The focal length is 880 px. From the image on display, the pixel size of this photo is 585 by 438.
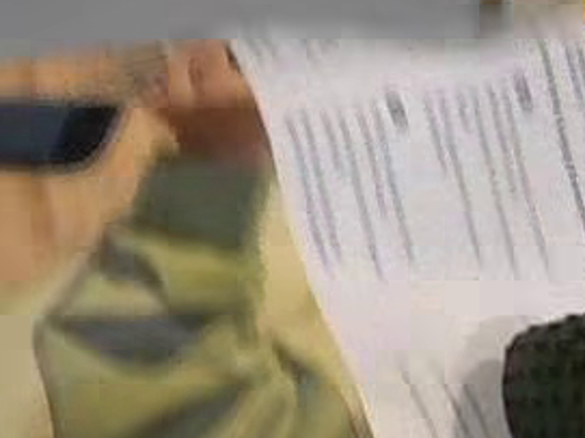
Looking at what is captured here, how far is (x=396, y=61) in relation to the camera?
14.7cm

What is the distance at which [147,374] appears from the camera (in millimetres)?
106

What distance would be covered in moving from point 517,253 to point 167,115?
0.186 feet

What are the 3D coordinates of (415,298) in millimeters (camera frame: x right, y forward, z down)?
(17, 123, 11)

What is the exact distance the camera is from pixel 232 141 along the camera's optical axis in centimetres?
13.6

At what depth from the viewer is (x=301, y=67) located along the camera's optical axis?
14.6cm

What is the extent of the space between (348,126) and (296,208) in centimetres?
1.8

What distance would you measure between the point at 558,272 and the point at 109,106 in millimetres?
72

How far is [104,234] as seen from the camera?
0.122m

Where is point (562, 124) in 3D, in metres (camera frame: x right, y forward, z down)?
(0.041, 0.142, -0.014)

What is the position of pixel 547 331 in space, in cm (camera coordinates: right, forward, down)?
(2.7, 9.7, 1.2)

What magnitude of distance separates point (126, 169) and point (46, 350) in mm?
35

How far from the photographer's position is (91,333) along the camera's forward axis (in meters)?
0.109

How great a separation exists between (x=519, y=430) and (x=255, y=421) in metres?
0.029

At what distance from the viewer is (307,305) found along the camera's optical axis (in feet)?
0.386

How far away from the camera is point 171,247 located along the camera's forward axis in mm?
121

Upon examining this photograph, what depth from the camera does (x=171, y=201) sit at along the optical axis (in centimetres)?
12.7
